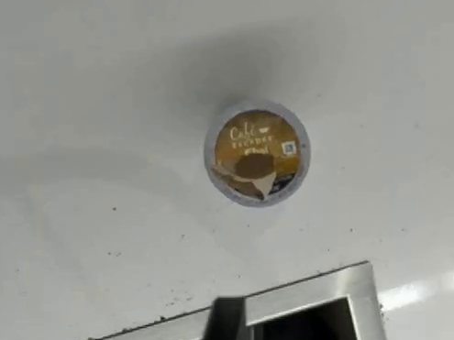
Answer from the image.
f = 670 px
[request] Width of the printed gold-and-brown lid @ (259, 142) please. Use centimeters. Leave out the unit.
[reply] 5
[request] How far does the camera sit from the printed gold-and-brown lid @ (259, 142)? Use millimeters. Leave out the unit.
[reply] 313
